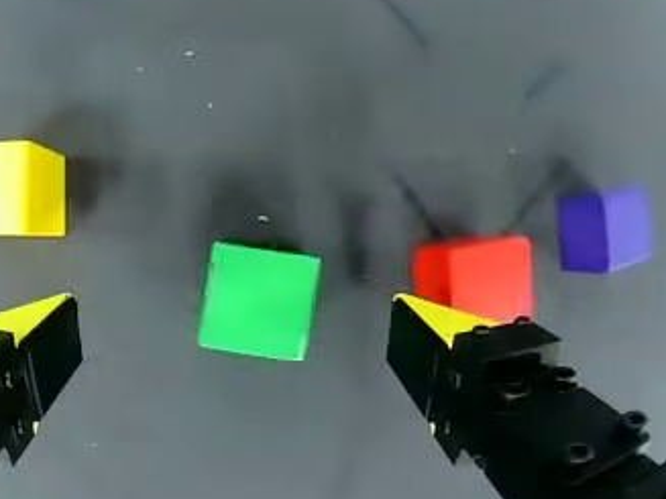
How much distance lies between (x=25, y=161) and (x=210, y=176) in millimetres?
64

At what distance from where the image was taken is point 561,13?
16.9 cm

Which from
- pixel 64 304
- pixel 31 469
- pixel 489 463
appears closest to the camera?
pixel 489 463

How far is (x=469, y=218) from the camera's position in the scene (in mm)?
160

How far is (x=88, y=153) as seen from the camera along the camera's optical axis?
0.443 ft

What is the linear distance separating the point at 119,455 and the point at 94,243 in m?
0.085

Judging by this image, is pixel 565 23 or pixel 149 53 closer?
pixel 149 53

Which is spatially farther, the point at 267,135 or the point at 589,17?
the point at 589,17

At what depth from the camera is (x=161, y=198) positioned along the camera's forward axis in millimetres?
140

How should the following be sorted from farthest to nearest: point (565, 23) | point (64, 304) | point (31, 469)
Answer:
point (565, 23) → point (31, 469) → point (64, 304)

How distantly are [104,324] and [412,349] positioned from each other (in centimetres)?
10.5

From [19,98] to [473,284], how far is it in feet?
0.585

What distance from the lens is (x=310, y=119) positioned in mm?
149

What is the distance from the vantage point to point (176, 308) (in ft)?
0.467

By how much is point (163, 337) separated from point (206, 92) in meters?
0.090

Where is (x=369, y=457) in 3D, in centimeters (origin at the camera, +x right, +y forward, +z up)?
(1.8, 15.6, -8.3)

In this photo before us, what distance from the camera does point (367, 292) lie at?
0.154 meters

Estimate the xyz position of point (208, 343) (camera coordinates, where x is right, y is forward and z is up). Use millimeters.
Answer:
(-33, 115, -27)

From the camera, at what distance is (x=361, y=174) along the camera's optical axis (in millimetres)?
152

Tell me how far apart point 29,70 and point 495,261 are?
185 millimetres

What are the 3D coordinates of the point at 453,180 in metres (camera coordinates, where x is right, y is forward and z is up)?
(0.046, 0.159, 0.024)

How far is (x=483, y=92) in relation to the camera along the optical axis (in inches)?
6.32

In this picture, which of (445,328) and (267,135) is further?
(267,135)
